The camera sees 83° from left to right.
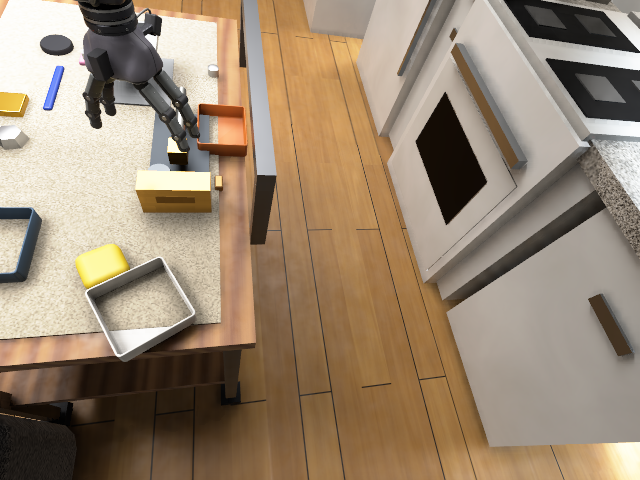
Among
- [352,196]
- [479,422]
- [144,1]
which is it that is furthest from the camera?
[144,1]

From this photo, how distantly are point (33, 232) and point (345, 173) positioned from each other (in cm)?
160.2

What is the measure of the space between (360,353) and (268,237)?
0.68m

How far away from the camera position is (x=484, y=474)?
1.41 m

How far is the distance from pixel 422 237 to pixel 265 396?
1023mm

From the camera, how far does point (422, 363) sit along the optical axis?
1586 millimetres

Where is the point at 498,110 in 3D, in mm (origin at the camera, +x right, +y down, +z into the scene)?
(626, -454, 1269)

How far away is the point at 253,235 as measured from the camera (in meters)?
0.71

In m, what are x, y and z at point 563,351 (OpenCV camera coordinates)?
(0.756, 0.346, 1.124)

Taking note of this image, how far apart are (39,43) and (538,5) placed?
5.271 ft

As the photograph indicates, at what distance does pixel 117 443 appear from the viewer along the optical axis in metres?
1.22

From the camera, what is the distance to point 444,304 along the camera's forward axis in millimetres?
1760

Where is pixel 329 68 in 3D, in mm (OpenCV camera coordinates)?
(66, -1194, 2520)

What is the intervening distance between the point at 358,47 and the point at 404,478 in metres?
2.72

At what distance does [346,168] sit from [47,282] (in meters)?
1.66

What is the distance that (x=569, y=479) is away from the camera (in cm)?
147.1

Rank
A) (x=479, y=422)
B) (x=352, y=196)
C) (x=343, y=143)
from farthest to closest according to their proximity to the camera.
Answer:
(x=343, y=143) > (x=352, y=196) > (x=479, y=422)

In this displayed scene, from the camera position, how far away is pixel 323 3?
252.8 centimetres

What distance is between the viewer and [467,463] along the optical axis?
4.656 feet

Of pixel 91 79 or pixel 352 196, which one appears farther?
pixel 352 196

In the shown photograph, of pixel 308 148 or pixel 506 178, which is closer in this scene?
pixel 506 178

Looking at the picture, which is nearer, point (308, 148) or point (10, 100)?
point (10, 100)

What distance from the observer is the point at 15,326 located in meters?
0.57
